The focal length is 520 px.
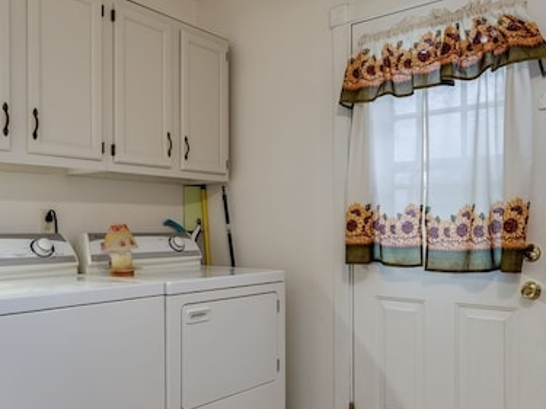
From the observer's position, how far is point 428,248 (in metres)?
2.20

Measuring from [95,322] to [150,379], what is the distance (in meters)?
0.32

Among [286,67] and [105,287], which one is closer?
[105,287]

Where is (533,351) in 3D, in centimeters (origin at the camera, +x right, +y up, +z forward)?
(100, -57, 200)

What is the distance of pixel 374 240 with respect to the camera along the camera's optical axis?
7.78 ft

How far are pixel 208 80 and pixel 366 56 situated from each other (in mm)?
864

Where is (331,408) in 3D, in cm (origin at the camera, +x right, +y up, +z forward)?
(29, -101, 254)

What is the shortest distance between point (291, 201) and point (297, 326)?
65 centimetres

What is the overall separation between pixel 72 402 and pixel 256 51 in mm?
2033

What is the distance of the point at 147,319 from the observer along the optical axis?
74.1 inches

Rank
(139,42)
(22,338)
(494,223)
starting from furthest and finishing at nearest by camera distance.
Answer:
(139,42), (494,223), (22,338)

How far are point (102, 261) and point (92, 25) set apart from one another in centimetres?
105

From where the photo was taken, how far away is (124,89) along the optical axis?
7.94ft

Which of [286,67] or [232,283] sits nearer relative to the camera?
[232,283]

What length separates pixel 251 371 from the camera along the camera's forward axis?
2.28m

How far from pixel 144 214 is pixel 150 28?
0.97 meters

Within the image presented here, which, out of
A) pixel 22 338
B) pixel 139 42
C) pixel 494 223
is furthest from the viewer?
pixel 139 42

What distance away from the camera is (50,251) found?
2260 millimetres

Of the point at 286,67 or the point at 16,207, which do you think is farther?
the point at 286,67

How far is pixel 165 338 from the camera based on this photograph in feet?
6.34

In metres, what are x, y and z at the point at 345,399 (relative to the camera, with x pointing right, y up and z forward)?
(0.35, -0.95, 2.48)

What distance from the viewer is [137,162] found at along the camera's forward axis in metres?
2.47

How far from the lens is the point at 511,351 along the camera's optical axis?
2050mm
